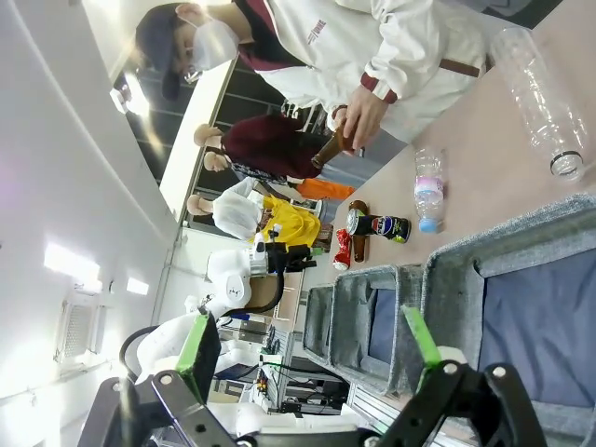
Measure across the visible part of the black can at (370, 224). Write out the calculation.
True size ≈ 13.7 cm
Endpoints: (347, 221), (410, 231)
Size in pixels = √((410 − 347)² + (231 − 221)²) = 64 px
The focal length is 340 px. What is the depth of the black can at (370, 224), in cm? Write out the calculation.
Depth = focal length × true size / size in pixels = 340 × 13.7 / 64 = 72.8 cm
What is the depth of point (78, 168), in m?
2.212
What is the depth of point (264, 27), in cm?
66.6
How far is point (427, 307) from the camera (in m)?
0.434
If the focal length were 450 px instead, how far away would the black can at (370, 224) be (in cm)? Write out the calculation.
Depth = focal length × true size / size in pixels = 450 × 13.7 / 64 = 96.3 cm
